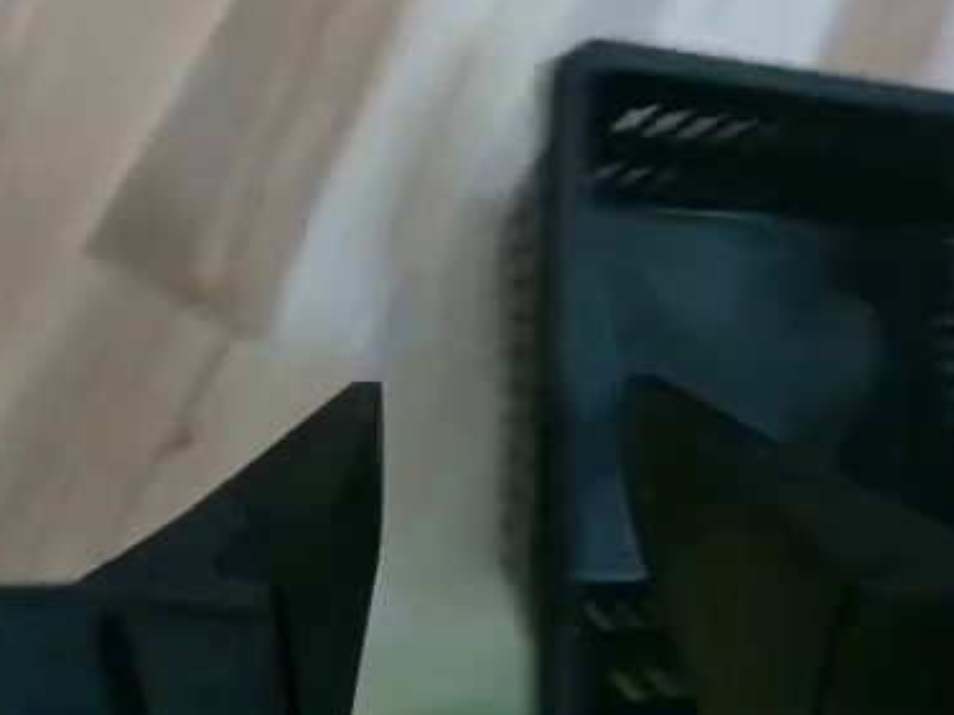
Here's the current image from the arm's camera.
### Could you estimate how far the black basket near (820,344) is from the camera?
From the viewpoint of this photo, the black basket near (820,344) is 20.3 centimeters away.

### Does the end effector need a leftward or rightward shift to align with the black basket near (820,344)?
To bring the tool in line with the black basket near (820,344), nudge it right.

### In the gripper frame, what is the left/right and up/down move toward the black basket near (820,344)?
The sideways and vertical offset from the gripper's axis to the black basket near (820,344) is 8.8 centimeters to the right and 3.2 centimeters down.

